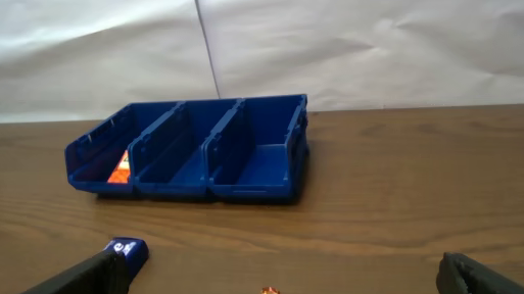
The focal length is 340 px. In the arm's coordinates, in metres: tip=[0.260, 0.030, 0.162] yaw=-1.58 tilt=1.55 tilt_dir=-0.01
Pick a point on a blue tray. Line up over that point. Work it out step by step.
Blue tray: pixel (221, 148)
Spot straight below the gripper: below the picture
Gap right in the picture ≈ -0.099 m
Gap up in the picture ≈ 0.279 m
Picture right, in the arm's axes = (cos(yaw), sin(yaw)) = (cos(-1.58), sin(-1.58)) = (-0.009, -1.000)
Picture up, in the arm's axes = (-sin(yaw), cos(yaw)) = (1.000, -0.009)
Move = gap right × picture right + gap up × picture up = -0.099 × (-0.009, -1.000) + 0.279 × (1.000, -0.009) = (0.280, 0.096) m
New position = tip + move = (0.260, 0.030) + (0.280, 0.096) = (0.540, 0.126) m
Length of the move = √(0.280² + 0.096²) = 0.296 m
Already lined up (within 0.02 m)? 0.296 ≥ 0.02, so no
